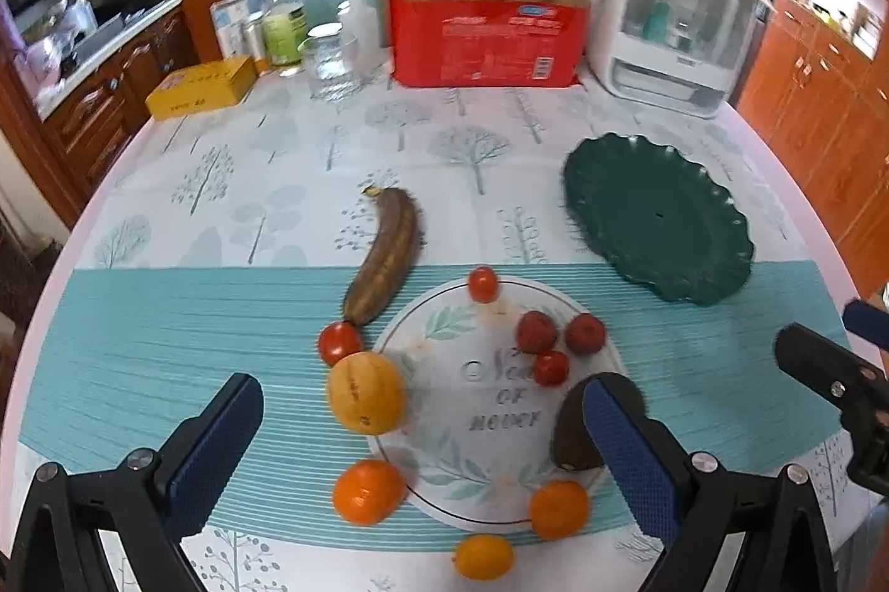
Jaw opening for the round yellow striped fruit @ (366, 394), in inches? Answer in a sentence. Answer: To grasp the round yellow striped fruit @ (366, 394), the gripper must open about 1.9 in.
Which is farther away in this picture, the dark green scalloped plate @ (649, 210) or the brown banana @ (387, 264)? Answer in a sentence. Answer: Measured from the camera, the farther of the dark green scalloped plate @ (649, 210) and the brown banana @ (387, 264) is the dark green scalloped plate.
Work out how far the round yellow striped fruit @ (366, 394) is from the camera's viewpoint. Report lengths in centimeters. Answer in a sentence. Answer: Measured from the camera, the round yellow striped fruit @ (366, 394) is 22.1 cm away.
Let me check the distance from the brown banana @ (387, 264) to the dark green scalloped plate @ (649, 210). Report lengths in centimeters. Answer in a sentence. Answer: The dark green scalloped plate @ (649, 210) lies at a distance from the brown banana @ (387, 264) of about 29.1 cm.
